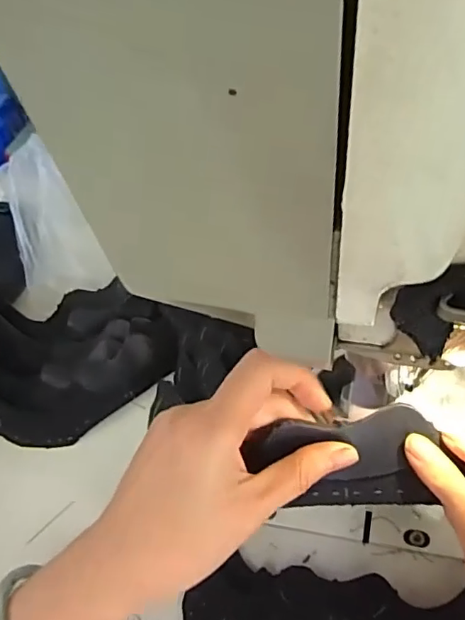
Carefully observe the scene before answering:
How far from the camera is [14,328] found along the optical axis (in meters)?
0.52

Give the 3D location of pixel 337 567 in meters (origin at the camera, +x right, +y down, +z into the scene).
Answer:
(0.078, 0.193, 0.389)

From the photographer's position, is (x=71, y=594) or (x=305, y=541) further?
(x=305, y=541)

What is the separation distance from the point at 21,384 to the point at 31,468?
3.10 inches

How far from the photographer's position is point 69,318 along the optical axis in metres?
0.53

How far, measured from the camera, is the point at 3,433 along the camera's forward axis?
49.5 cm

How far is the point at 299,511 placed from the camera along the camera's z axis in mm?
406

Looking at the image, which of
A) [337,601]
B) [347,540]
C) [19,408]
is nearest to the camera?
[337,601]

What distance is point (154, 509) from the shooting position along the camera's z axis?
21.9 centimetres

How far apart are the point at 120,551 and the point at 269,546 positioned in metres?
0.21

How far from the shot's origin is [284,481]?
0.755ft

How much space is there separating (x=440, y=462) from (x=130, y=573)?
0.466 ft

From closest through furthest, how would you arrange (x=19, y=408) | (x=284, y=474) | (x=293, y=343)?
(x=293, y=343)
(x=284, y=474)
(x=19, y=408)

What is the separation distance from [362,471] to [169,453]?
94 mm

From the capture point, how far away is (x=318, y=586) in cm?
36.5

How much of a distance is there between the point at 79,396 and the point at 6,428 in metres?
0.07

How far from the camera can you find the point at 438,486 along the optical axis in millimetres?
230

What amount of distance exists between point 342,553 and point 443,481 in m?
0.20

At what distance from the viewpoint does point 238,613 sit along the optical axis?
36.3 cm

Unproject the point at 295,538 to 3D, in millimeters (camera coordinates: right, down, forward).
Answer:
(48, 174, 401)

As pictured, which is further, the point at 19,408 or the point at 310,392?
the point at 19,408

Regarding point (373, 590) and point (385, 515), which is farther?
point (385, 515)

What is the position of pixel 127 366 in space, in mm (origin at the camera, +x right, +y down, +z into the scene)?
(-97, 53, 508)
